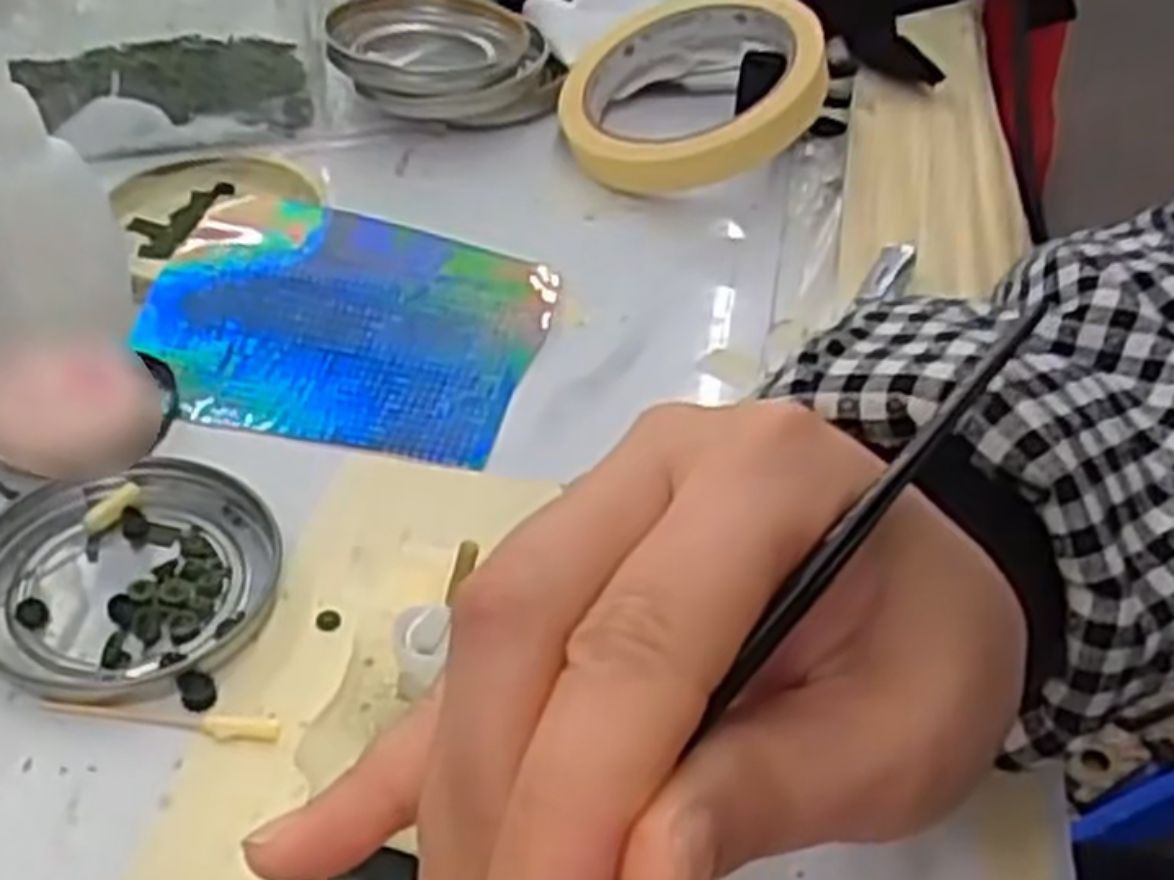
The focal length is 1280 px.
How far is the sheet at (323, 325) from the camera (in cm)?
41.2
